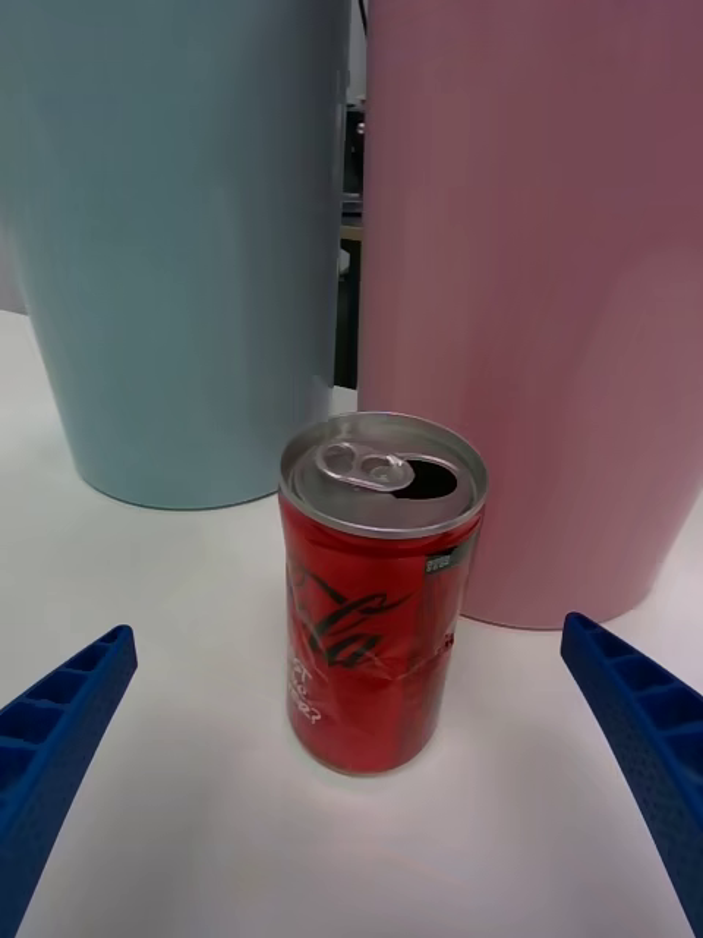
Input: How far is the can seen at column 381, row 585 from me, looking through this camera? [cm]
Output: The depth is 13.1 cm.
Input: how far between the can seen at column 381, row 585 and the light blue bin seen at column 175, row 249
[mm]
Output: The distance is about 155 mm.
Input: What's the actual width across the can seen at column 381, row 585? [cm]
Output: It's about 4.6 cm across.
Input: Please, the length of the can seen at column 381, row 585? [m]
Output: Around 0.109 m long.
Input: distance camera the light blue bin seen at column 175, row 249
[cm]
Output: That's 21.4 cm.
